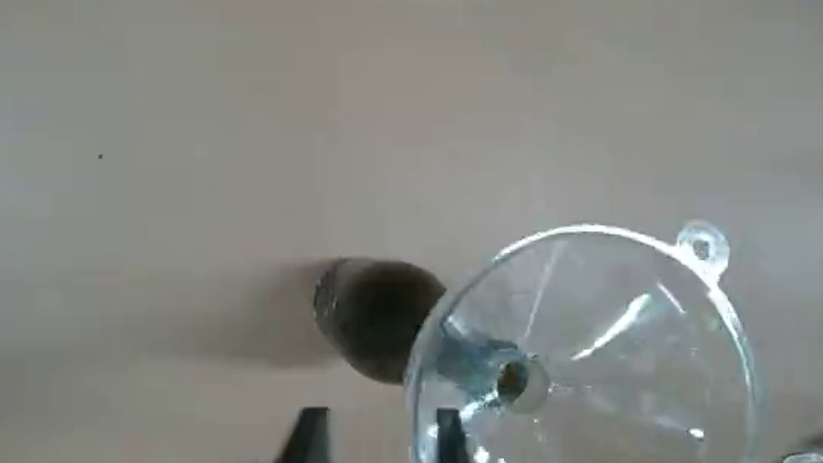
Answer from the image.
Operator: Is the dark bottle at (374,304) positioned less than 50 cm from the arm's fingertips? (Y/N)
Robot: Y
